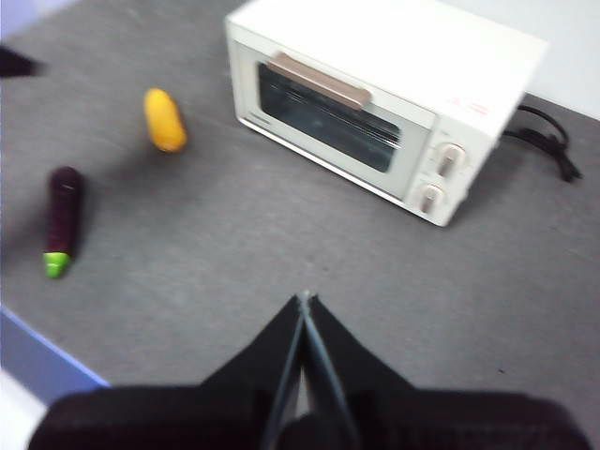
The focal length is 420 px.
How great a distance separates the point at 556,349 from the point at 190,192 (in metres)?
0.534

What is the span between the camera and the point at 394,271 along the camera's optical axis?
1.893 feet

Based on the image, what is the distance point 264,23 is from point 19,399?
52.3cm

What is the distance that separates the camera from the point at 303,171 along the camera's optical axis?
26.27 inches

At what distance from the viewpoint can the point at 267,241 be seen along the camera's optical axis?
592 mm

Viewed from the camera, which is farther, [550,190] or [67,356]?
[550,190]

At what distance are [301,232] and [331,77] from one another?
0.215 metres

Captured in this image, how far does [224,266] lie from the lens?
566mm

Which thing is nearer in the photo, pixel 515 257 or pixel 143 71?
pixel 515 257

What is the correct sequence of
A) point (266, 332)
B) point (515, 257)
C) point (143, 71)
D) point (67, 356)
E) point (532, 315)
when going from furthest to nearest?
point (143, 71)
point (515, 257)
point (532, 315)
point (67, 356)
point (266, 332)

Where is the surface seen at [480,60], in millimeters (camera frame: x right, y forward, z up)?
(207, 511, 196)

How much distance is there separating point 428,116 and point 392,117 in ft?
0.151

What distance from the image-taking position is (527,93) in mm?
804

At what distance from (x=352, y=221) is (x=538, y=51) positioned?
320 millimetres

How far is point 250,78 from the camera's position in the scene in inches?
24.03

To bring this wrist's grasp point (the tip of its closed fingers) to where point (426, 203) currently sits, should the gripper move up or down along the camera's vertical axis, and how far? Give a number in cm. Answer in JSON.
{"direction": "up", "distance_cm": 5.2}

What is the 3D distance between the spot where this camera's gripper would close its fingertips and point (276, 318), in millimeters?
25

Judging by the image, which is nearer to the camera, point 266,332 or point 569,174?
point 266,332

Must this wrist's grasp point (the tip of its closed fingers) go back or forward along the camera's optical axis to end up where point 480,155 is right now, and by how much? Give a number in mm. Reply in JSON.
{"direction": "forward", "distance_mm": 334}

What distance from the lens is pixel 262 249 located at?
0.584 meters

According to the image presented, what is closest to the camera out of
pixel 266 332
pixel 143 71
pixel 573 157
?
pixel 266 332

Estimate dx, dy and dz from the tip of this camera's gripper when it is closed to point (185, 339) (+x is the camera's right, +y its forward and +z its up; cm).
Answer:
(-14.7, 37.5, -11.3)

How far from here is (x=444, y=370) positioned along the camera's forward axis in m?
0.506

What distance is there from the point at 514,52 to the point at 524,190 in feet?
0.764

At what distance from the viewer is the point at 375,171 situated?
588 mm

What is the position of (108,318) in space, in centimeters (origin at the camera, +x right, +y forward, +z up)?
(-24.3, 51.7, -11.5)

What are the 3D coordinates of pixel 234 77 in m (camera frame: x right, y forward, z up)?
(-0.108, 0.629, 0.218)
